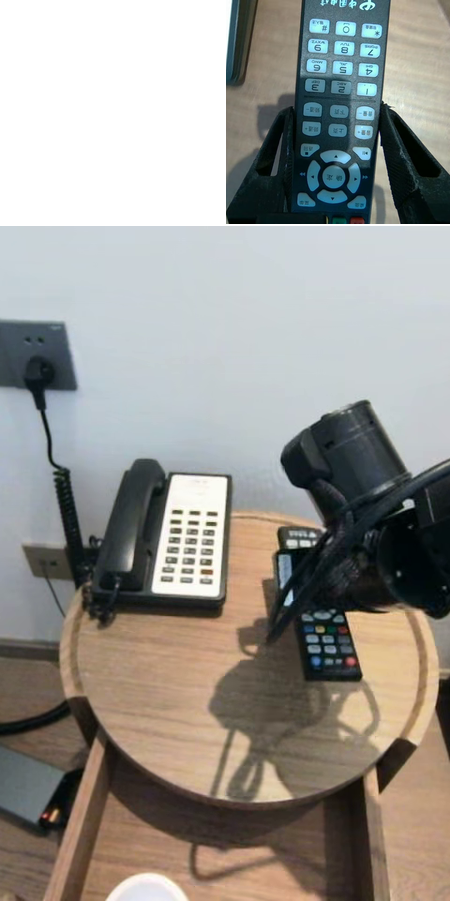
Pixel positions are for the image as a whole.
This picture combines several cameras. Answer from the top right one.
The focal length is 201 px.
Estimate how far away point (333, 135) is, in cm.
10.9
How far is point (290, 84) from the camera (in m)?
0.193
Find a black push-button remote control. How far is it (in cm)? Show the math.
Position in the image: (340, 68)
Edge pixels: (295, 106), (379, 112)
Size in the image = √((379 - 295)² + (112 - 106)²) = 84 px
Physical size ≈ 4.6 cm
Distance = focal length × physical size / size in the image = 201 × 4.6 / 84 = 11.0 cm
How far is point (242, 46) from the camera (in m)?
0.179
